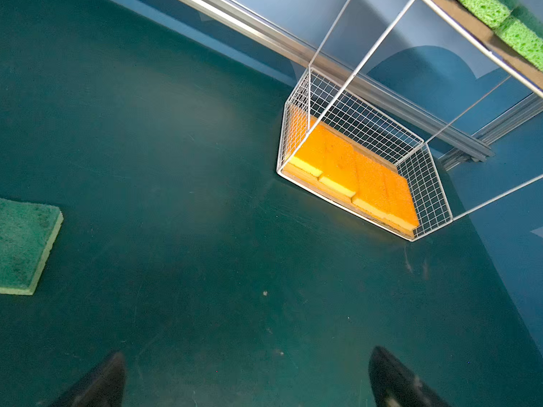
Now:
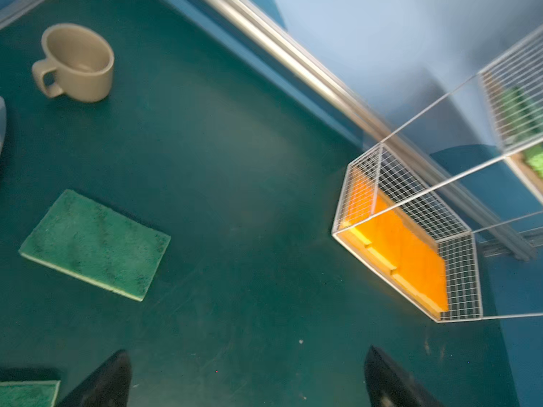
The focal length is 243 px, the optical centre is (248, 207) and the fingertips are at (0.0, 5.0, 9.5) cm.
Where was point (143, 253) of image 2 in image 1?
[18, 233]
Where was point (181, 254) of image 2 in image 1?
[87, 228]
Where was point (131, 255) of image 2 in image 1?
out of view
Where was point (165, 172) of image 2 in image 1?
[45, 139]
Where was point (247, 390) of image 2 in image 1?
[205, 364]
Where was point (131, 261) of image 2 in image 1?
[0, 246]
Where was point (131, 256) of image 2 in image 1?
out of view
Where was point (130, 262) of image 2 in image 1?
out of view
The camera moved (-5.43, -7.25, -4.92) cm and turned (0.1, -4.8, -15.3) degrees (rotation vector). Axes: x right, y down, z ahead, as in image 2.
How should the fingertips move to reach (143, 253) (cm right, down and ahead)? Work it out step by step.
Match in image 1: (18, 233)
Lens distortion: small
Without the rotation = (18, 233) rotated by (-0.1, 4.8, 15.3) degrees = (55, 177)
Parallax in x = 55 − 143 = -88 px
Pixels from centre = 55 − 248 = -193 px
Depth = (focal length × move right − pixels from centre × move ahead) / parallax = (243 × (-5.43) − (-193) × (-4.92)) / (-88) = (-1319.49 − 949.56) / (-88) = -2269.05 / (-88) = 25.8 cm
Right of the camera ≈ -11.2 cm
Down from the camera ≈ 4.6 cm
From the fingertips = (right, down, depth) − fingertips = (-11.2, 4.6, 25.8) − (0.0, 5.0, 9.5) = (-11.2, -0.4, 16.3) cm
If I closed now, would that point be between the fingertips? no
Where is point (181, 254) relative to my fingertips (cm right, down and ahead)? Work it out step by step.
Match in image 1: (87, 228)
Lens distortion: small
Without the rotation = (87, 228) rotated by (-0.1, 4.8, 15.3) degrees = (115, 189)
Parallax in x = 115 − 181 = -66 px
Pixels from centre = 115 − 248 = -133 px
Depth = (focal length × move right − pixels from centre × move ahead) / parallax = (243 × (-5.43) − (-133) × (-4.92)) / (-66) = (-1319.49 − 654.36) / (-66) = -1973.85 / (-66) = 29.9 cm
Right of the camera ≈ -8.2 cm
Down from the camera ≈ 5.5 cm
From the fingertips = (right, down, depth) − fingertips = (-8.2, 5.5, 29.9) − (0.0, 5.0, 9.5) = (-8.2, 0.5, 20.4) cm
If I closed now, would that point be between the fingertips? no
